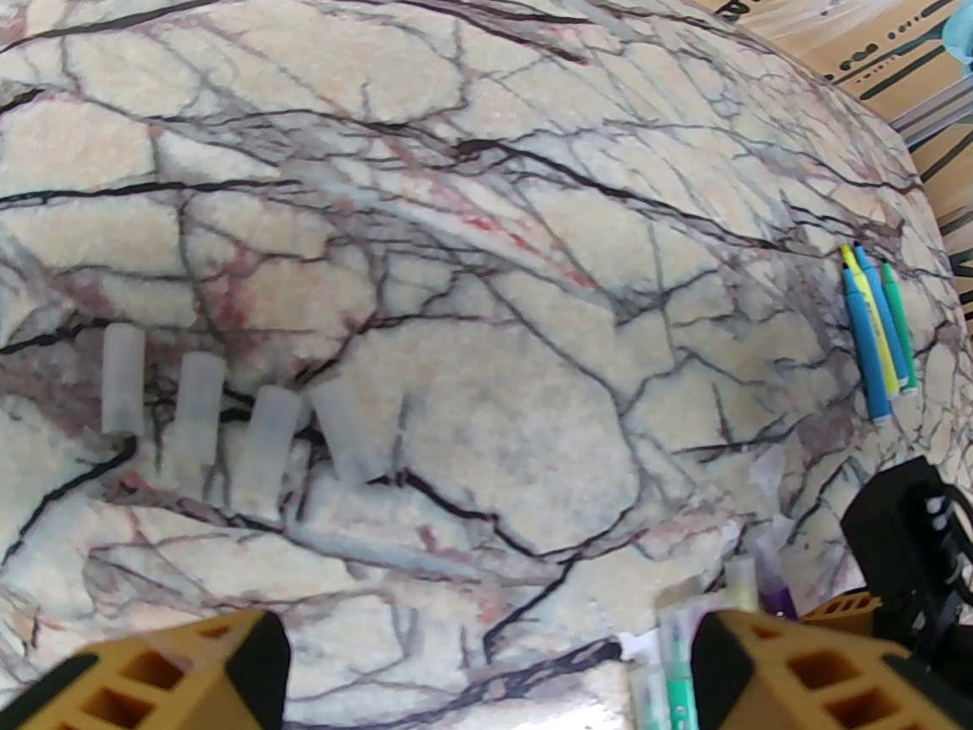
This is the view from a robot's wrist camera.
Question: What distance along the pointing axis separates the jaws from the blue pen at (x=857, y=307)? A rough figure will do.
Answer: around 254 mm

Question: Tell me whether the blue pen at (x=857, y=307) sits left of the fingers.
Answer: no

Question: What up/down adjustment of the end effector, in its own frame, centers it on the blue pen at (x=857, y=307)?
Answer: down: 38 mm

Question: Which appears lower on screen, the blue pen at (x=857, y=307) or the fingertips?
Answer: the fingertips

